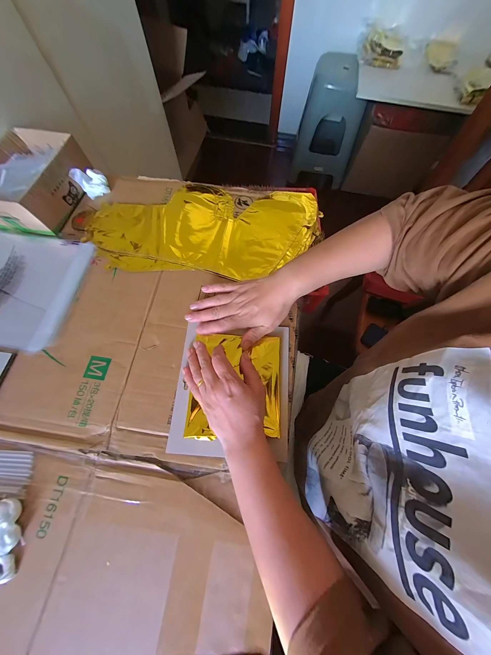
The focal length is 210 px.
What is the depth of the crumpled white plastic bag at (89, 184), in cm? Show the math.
Opposite edges: (74, 168), (102, 197)
Physical size ≈ 8.0 cm
Size in the image = √((102 − 74)² + (197 − 168)²) = 40 px
Distance = focal length × physical size ÷ size in the image = 210 × 8.0 ÷ 40 = 42.0 cm
